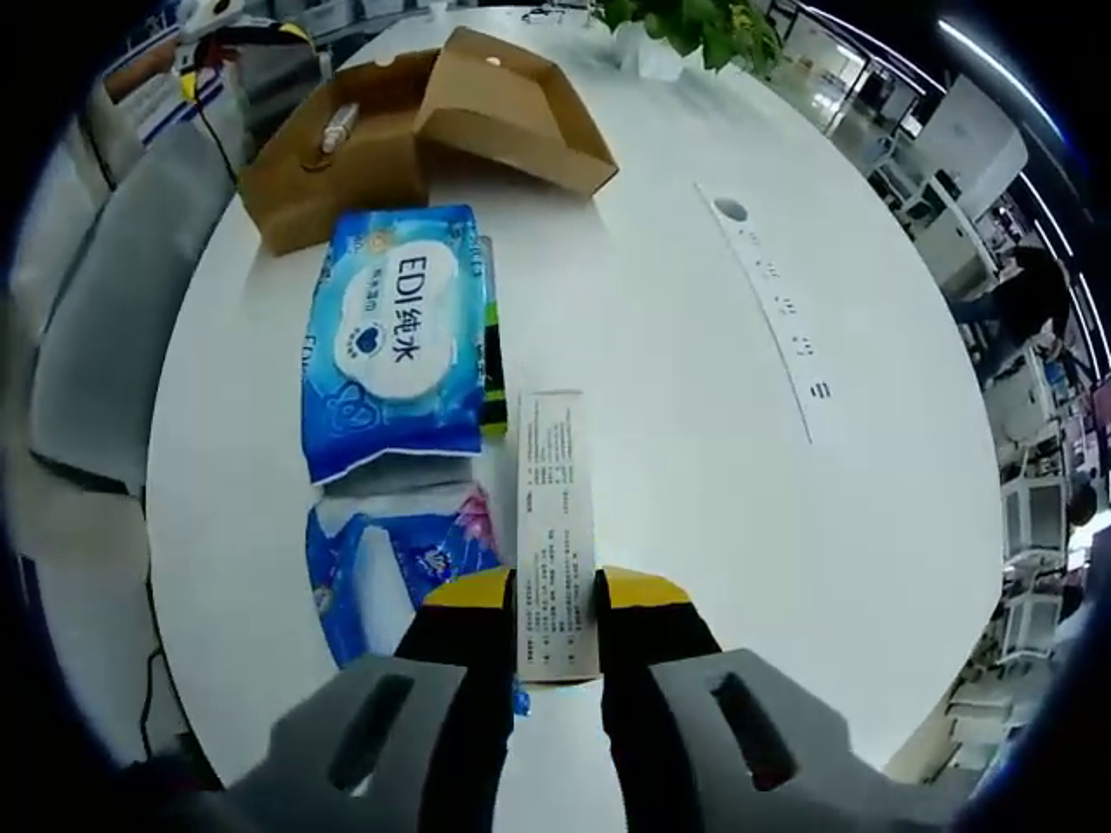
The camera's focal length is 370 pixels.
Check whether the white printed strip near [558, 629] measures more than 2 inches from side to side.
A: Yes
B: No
B: No
